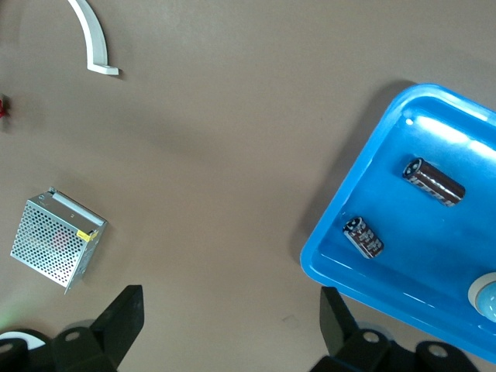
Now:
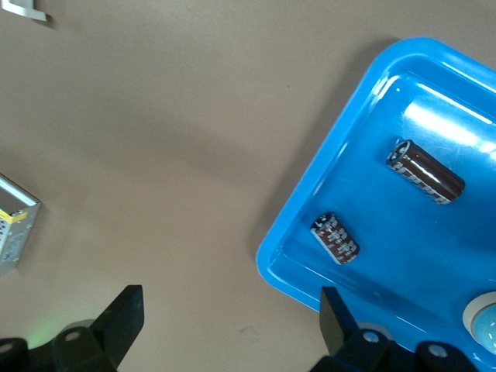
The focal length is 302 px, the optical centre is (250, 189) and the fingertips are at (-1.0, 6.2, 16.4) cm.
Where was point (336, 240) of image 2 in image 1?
[366, 239]
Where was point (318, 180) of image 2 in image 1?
[350, 193]
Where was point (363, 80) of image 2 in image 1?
[386, 113]
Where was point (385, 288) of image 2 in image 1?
[406, 276]
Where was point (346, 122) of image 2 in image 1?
[373, 146]
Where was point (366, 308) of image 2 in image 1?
[390, 293]
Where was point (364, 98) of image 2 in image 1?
[386, 127]
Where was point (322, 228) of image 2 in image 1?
[354, 230]
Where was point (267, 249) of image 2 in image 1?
[309, 251]
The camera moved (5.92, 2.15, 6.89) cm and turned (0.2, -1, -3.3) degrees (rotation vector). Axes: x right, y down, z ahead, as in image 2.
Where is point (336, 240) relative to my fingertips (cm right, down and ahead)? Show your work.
Same point in image 1: (366, 239)
Lens distortion: small
With the camera's turn undone = (366, 239) rotated by (-0.2, 1, 3.3) degrees = (369, 247)
Disparity in x = 369 - 336 = 33 px
Pixels from centre = 369 - 250 = 119 px
Depth = (focal length * move right - pixels from centre * move ahead) / disparity = (302 * 5.92 - 119 * 6.89) / 33 = (1787.84 - 819.91) / 33 = 967.93 / 33 = 29.3 cm
Right of the camera = (x - centre x) * depth / focal length = (336 - 250) * 29.3 / 302 = 8.3 cm
Down from the camera = (y - centre y) * depth / focal length = (240 - 189) * 29.3 / 302 = 4.9 cm
Offset = (right, down, depth) - fingertips = (8.3, 4.9, 29.3) - (-1.0, 6.2, 16.4) = (9.3, -1.3, 12.9) cm
Between the fingers? no
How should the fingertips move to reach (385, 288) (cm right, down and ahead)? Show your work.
Same point in image 1: (406, 276)
Lens distortion: small, but there's too little parallax to triangulate reliably
Depth by eye: about 32.9 cm
Right of the camera: about 14.9 cm
Down from the camera: about 11.0 cm
Offset = (right, down, depth) - fingertips = (14.9, 11.0, 32.9) - (-1.0, 6.2, 16.4) = (15.9, 4.8, 16.5) cm
Between the fingers? no
